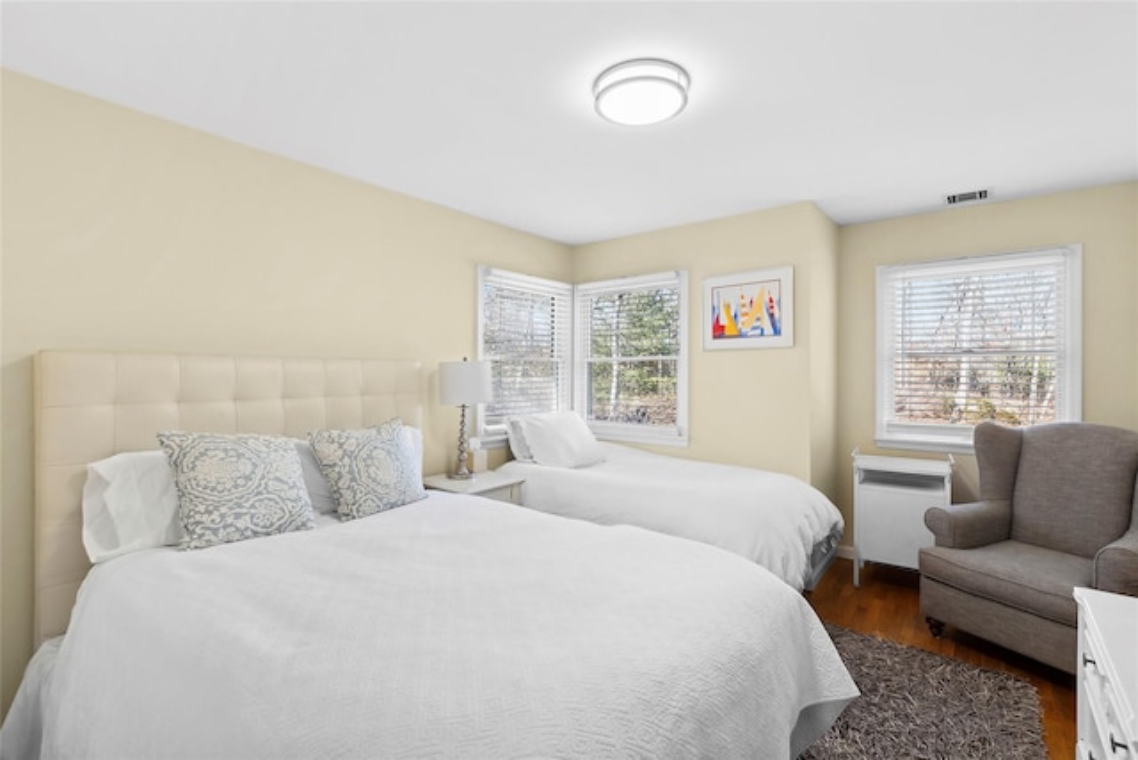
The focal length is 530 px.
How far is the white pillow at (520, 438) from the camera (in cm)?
375.6
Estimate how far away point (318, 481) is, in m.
2.44
